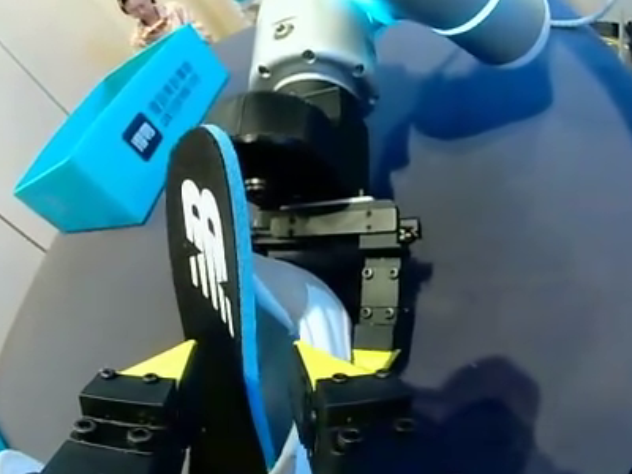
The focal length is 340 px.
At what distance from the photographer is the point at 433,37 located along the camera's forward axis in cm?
38.6

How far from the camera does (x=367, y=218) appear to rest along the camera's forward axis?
0.171 metres

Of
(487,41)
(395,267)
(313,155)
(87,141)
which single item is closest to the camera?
(313,155)

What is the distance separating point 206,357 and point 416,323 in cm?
14.5

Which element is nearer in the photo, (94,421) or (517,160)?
(94,421)

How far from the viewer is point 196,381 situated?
100mm

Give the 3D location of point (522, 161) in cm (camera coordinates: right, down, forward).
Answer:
(17.6, -5.7, 23.6)

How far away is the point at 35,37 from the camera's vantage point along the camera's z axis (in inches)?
48.10

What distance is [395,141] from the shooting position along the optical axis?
0.307 m

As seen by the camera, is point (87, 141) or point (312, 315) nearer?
point (312, 315)

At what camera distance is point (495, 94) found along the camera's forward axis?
11.24 inches

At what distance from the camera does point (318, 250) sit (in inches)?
7.76

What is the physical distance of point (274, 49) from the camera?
195 millimetres

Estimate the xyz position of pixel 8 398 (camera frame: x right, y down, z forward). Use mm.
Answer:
(-460, 276, 310)

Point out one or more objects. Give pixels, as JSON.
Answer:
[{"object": "blue underside", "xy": [259, 375]}]

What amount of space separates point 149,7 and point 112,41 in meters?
0.706

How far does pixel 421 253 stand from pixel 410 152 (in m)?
0.105

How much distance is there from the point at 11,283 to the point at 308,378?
6.226ft
